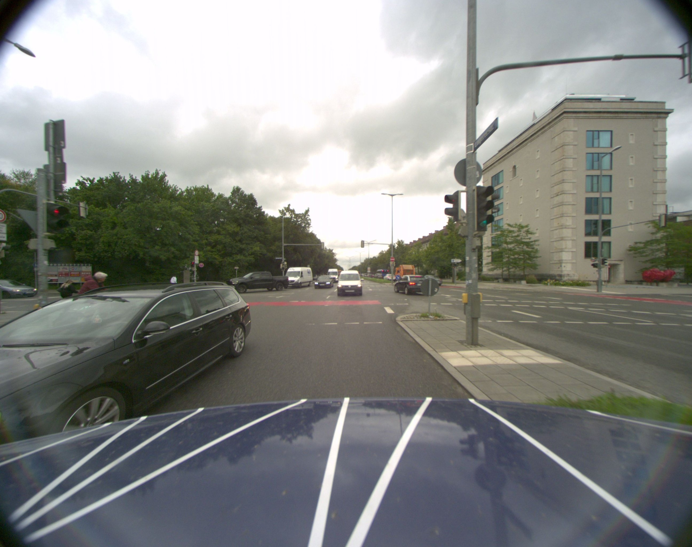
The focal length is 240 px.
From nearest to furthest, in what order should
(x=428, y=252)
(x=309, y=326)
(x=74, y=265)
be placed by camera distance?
(x=309, y=326) → (x=74, y=265) → (x=428, y=252)

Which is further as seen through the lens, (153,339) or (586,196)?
(586,196)

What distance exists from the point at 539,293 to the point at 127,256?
1705 inches

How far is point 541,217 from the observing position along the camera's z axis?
34453mm

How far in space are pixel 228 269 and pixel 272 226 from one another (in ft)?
48.1

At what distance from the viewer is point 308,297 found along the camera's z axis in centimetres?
1757

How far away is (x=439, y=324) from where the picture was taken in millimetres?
7581

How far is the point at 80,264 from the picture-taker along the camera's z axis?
28151 millimetres

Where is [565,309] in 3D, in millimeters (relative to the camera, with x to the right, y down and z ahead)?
(10875, 1638, 12120)

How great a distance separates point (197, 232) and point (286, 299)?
79.5 feet

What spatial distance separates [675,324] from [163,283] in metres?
41.2

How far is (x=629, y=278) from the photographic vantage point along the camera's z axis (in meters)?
31.2

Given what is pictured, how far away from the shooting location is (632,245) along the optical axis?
31.1 m

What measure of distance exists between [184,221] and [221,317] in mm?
33246

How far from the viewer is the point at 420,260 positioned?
55.6m

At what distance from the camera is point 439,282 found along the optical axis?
3014 cm

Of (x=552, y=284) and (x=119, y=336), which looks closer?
(x=119, y=336)

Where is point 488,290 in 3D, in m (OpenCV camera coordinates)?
(15.28, 1.57, 26.29)

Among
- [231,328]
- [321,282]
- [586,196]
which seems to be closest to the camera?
[231,328]

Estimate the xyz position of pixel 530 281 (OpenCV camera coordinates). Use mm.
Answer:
(24155, 675, 32014)

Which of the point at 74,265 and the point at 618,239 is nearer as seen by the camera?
the point at 74,265

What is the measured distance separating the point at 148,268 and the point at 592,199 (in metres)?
56.5

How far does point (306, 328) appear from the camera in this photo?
298 inches
